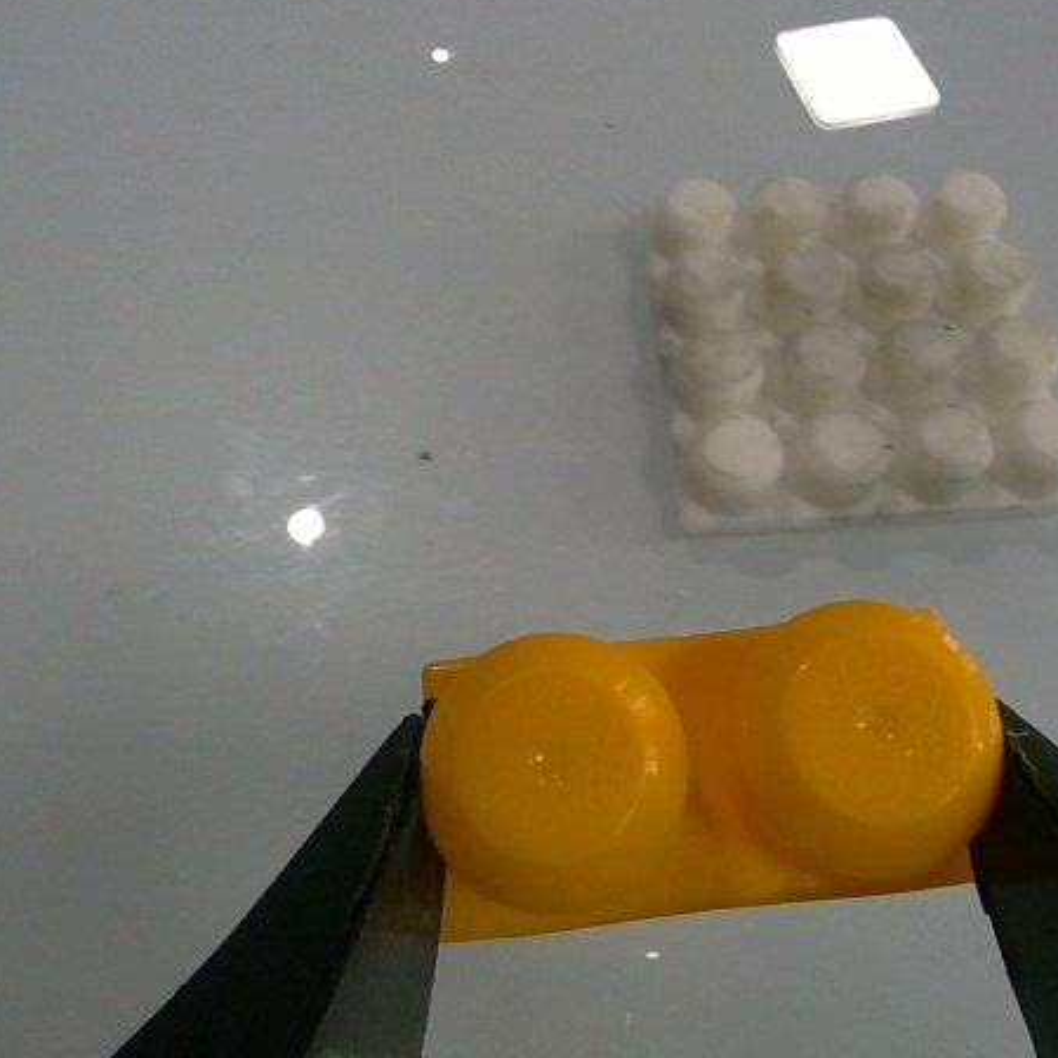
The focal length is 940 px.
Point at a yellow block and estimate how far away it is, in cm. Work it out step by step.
Location: (811, 757)
Opposite edges: (425, 796), (999, 730)
Apparent span = sqrt((999 - 425)^2 + (796 - 730)^2) = 578 px
Actual span: about 5.4 cm
Depth = focal length * actual span / apparent span = 940 * 5.4 / 578 = 8.8 cm
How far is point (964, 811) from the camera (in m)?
0.087
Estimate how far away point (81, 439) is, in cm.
29.7
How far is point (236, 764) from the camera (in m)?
0.250
